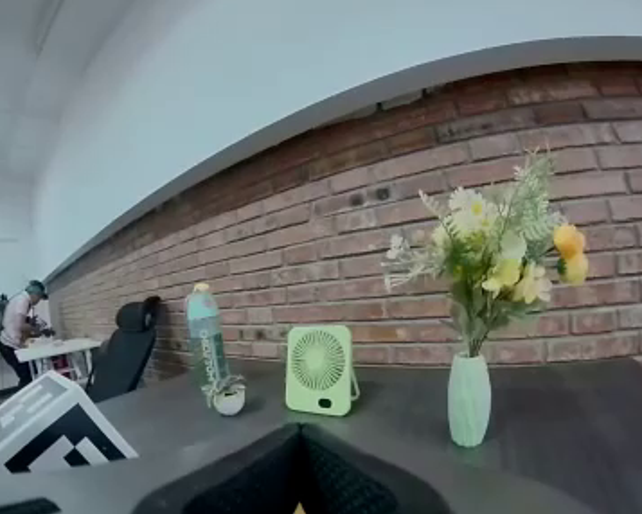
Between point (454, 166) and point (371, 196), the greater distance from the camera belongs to point (371, 196).
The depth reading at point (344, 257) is 72.8 cm.
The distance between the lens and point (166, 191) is 97.1 cm.
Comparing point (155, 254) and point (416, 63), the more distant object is point (155, 254).
